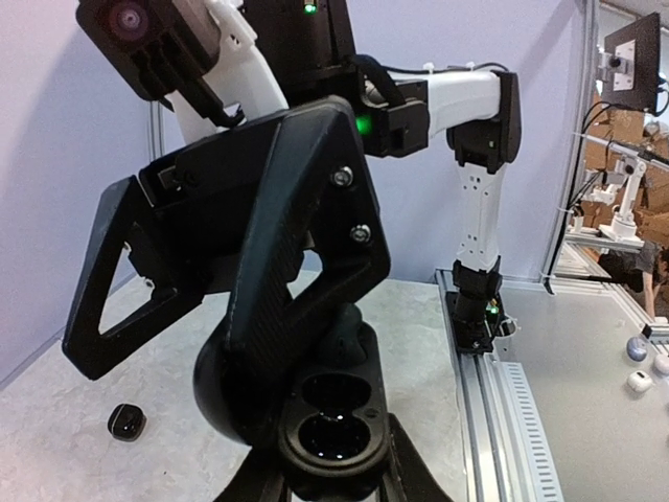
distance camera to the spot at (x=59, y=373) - 44.5 cm.
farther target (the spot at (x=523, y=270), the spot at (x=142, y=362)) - The spot at (x=523, y=270).
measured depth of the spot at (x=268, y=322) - 7.4 cm.
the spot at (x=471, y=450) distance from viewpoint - 38.8 cm.
